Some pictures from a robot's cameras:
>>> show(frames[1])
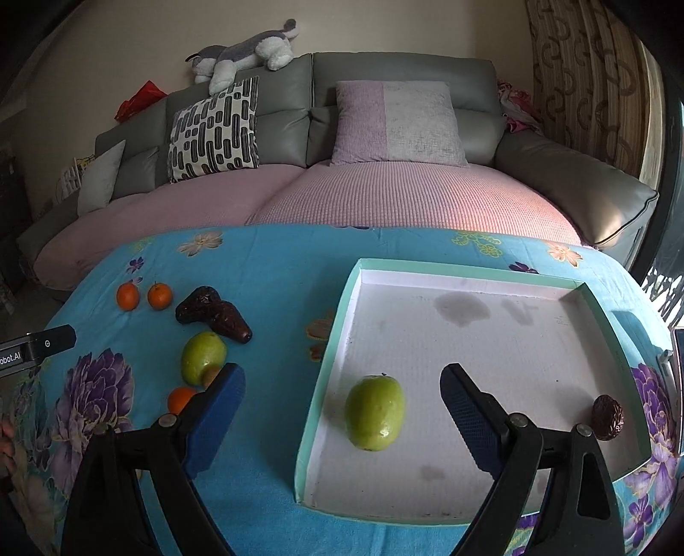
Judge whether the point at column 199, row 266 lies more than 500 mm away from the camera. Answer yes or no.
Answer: No.
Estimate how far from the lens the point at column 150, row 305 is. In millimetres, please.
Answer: Roughly 280 mm.
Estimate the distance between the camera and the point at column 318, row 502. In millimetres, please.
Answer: Roughly 126 mm.
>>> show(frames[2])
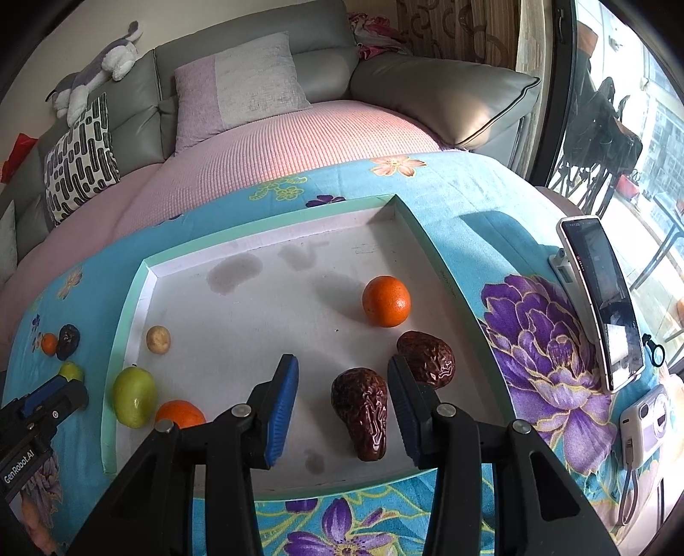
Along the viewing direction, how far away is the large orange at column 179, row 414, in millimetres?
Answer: Roughly 132 mm.
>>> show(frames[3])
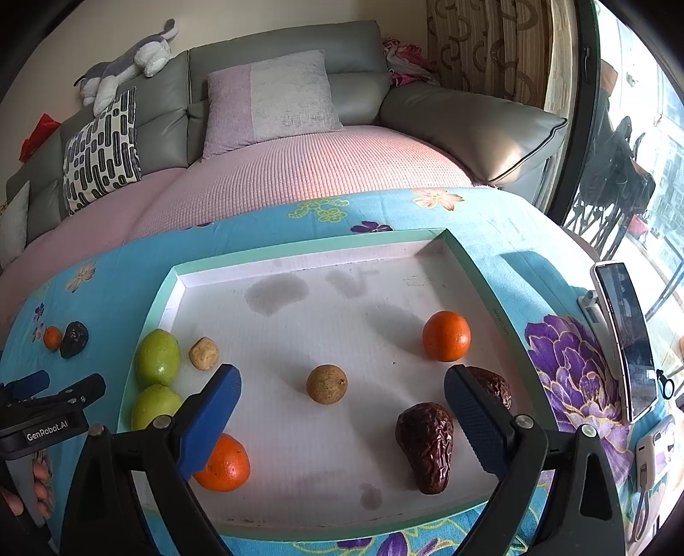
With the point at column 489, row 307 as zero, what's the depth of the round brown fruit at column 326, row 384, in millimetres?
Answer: Roughly -38 mm.
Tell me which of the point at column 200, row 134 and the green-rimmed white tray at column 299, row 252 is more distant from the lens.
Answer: The point at column 200, row 134.
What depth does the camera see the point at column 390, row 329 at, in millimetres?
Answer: Roughly 202 mm.
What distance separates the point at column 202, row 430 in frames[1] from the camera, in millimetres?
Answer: Roughly 68 mm.
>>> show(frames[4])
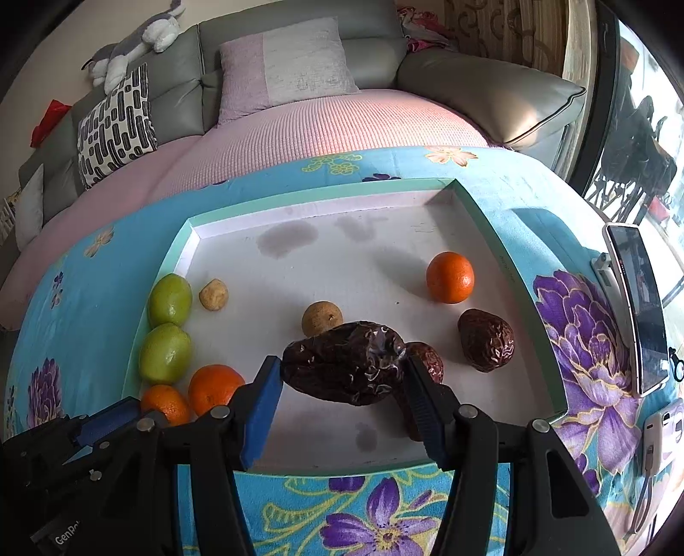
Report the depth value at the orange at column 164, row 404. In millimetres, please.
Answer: Roughly 126 mm.
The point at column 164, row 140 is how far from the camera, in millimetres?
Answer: Roughly 665 mm.
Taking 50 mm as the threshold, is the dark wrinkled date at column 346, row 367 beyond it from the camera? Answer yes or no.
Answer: Yes.
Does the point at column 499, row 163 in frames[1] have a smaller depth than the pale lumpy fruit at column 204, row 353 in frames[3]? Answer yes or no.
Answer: No.
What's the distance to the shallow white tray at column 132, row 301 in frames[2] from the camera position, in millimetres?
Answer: Roughly 207 mm.
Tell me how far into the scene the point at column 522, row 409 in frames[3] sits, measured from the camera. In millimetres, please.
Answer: Roughly 139 mm.
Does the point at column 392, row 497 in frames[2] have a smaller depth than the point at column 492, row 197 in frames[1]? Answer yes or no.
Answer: Yes.
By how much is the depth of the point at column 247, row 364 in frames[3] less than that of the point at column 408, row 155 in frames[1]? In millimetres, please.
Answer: 453 mm.
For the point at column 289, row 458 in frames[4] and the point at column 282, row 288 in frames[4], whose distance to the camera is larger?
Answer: The point at column 282, row 288 in frames[4].
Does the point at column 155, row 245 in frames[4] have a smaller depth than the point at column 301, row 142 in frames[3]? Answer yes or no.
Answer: Yes.
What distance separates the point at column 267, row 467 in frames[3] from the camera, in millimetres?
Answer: Roughly 134 mm.
